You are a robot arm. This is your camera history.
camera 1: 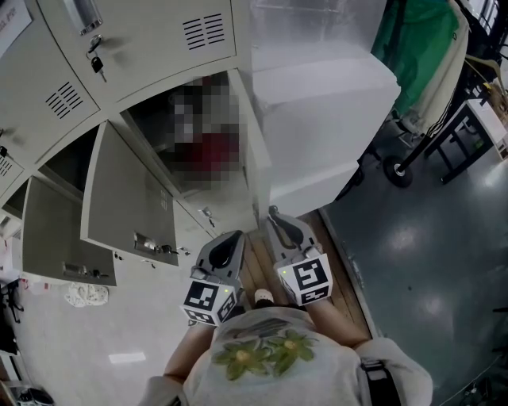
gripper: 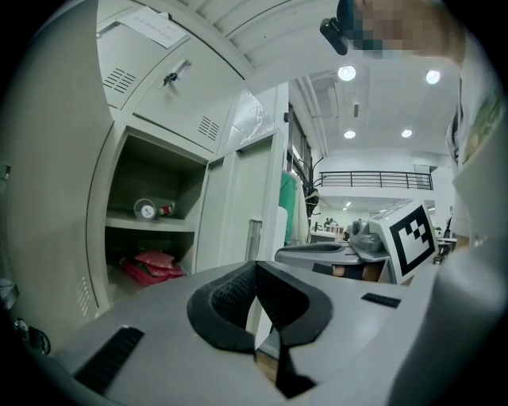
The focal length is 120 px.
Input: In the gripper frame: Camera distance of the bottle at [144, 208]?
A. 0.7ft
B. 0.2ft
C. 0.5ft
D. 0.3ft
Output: A. 0.7ft
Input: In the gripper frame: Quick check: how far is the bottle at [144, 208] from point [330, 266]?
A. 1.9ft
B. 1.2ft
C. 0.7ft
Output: B. 1.2ft
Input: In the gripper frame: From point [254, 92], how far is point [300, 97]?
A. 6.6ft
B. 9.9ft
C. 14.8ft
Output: B. 9.9ft
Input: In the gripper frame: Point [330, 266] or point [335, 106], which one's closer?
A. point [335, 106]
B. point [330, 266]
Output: B. point [330, 266]
